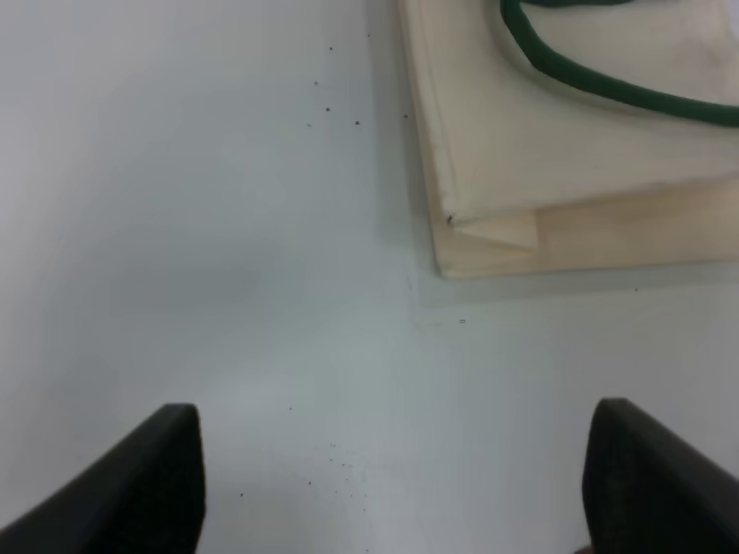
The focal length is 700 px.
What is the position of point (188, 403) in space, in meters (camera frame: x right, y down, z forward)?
(-0.098, 0.064, 0.370)

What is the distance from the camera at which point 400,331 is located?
396 millimetres

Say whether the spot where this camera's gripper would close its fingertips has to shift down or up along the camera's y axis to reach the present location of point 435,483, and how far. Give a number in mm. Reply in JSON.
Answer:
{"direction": "down", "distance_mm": 71}

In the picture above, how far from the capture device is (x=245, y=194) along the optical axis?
44.1 centimetres

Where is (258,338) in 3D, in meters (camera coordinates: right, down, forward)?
(-0.065, 0.032, 0.391)

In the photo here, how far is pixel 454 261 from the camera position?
42.1cm

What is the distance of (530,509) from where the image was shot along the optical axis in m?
0.348

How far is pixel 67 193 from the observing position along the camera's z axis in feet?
1.427

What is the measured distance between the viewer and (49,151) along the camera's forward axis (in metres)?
0.451

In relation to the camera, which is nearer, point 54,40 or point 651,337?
point 651,337

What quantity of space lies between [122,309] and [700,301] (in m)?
0.333

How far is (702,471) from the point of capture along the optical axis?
0.095 metres

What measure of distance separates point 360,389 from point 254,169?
166 mm

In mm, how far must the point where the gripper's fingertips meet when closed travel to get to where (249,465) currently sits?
247

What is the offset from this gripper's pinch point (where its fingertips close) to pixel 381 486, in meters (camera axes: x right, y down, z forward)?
(0.000, 0.072, 0.226)

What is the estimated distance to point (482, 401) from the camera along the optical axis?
0.377 metres

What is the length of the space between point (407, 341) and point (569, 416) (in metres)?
0.096

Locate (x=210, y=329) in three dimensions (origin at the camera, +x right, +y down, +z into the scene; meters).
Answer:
(-0.092, 0.027, 0.393)

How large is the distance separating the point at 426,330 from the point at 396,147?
5.30 inches

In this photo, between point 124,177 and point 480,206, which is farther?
point 124,177

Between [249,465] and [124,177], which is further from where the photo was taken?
[124,177]

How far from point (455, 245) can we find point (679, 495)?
1.110ft

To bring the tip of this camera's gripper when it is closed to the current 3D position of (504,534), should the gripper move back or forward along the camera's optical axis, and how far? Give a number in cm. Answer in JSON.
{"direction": "forward", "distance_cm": 21.7}

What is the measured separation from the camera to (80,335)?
388 millimetres

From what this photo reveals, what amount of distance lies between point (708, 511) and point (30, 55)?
0.530 meters
